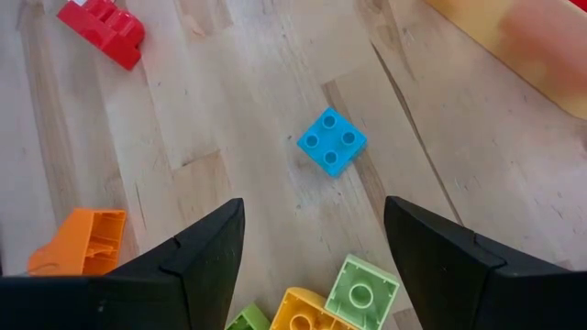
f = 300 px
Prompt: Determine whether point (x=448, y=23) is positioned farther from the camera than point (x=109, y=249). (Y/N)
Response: N

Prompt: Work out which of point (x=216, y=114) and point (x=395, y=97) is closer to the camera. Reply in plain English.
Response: Comparing point (x=216, y=114) with point (x=395, y=97), the nearer to the camera is point (x=395, y=97).

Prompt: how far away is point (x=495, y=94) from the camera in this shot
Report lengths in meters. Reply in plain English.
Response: The distance between the lens and point (x=495, y=94) is 0.184 metres.

